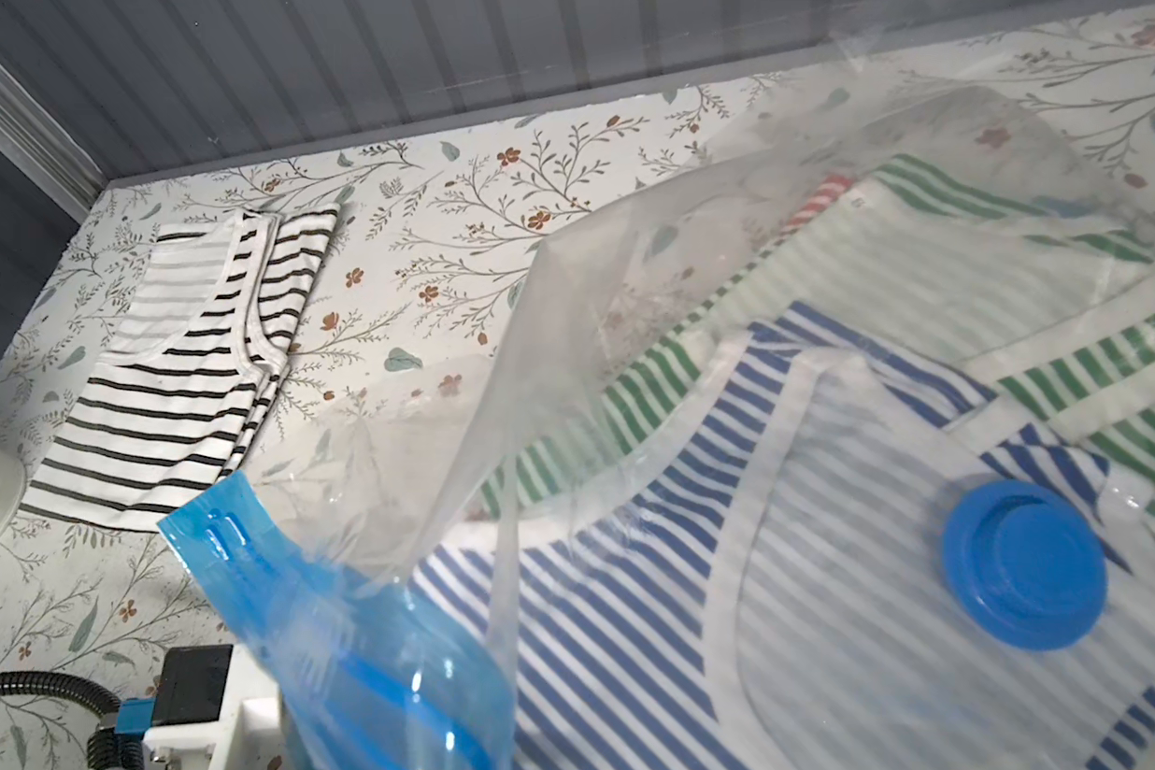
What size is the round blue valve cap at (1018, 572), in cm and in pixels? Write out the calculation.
Real size ≈ 5.0 cm
Edge pixels: (972, 618), (1079, 512)
Size in the image = √((1079 - 972)² + (618 - 512)²) = 151 px
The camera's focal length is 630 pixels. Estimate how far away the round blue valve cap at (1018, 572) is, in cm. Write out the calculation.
Distance from the camera = focal length · real size / size in the image = 630 · 5.0 / 151 = 20.9 cm
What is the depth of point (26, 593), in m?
0.454
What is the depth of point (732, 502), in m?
0.258
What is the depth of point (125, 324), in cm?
55.7
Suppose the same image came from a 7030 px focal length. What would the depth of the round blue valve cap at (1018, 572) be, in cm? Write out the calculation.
Distance from the camera = focal length · real size / size in the image = 7030 · 5.0 / 151 = 232.8 cm
